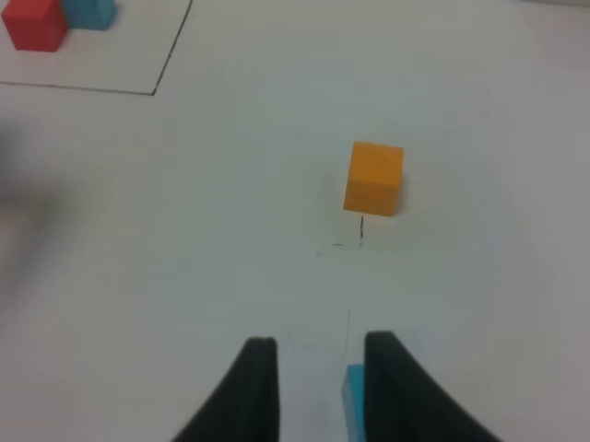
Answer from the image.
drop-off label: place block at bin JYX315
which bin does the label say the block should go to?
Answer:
bin JYX315
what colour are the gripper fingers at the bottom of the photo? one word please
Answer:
black
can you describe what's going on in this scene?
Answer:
a dark two-fingered gripper is looking down at a pale, mostly bare surface with a few coloured blocks on it. an orange block sits out in the open, a blue one is partly visible near the gripper's fingers, and a red and a blue one are together in the top left corner inside a dark outline. there's also a dark blurry patch at the left edge.
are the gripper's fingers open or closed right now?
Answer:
open, with a gap between them
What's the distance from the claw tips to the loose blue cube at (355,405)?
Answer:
221 millimeters.
